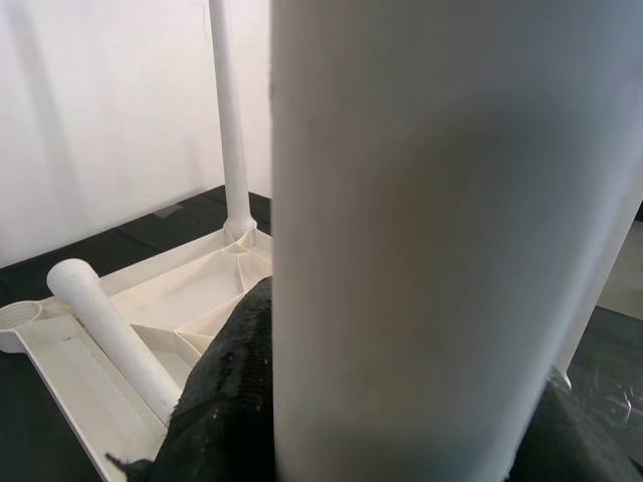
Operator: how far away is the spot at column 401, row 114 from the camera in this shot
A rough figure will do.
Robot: about 5cm
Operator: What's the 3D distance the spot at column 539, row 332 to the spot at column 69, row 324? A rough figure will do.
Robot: about 49cm
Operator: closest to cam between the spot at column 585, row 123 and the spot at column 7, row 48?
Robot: the spot at column 585, row 123
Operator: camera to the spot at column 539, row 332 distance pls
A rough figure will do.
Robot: about 6cm
